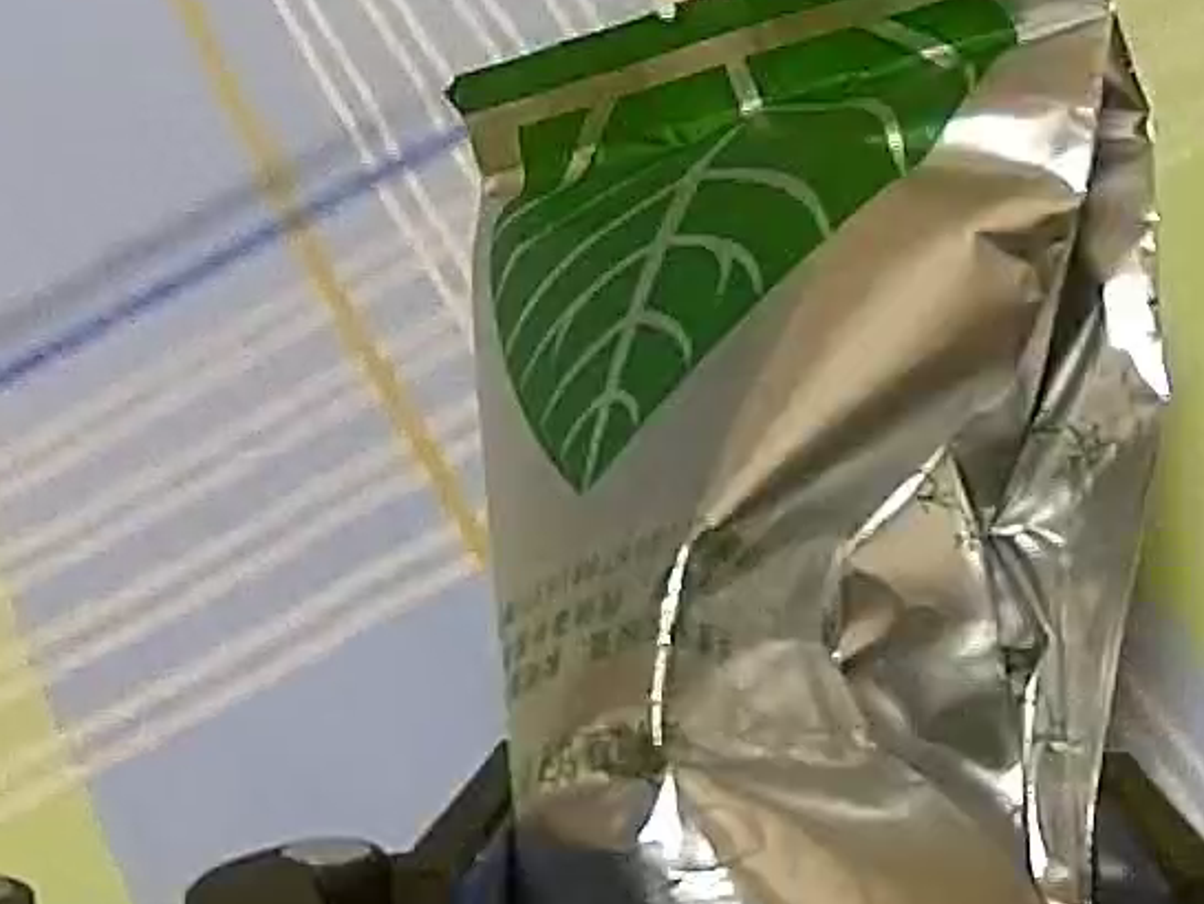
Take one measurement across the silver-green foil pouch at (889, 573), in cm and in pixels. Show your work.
Physical span ≈ 5.6 cm
Opposite edges: (494, 601), (1141, 556)
Span in the image = sqrt((1141 - 494)^2 + (601 - 556)^2) = 649 px
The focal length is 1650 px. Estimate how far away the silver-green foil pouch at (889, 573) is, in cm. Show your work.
Depth = focal length * physical span / span in the image = 1650 * 5.6 / 649 = 14.2 cm
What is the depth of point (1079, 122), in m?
0.15
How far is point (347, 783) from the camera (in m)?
0.22
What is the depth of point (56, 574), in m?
0.23
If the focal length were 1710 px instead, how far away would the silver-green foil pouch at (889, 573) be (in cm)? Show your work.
Depth = focal length * physical span / span in the image = 1710 * 5.6 / 649 = 14.8 cm
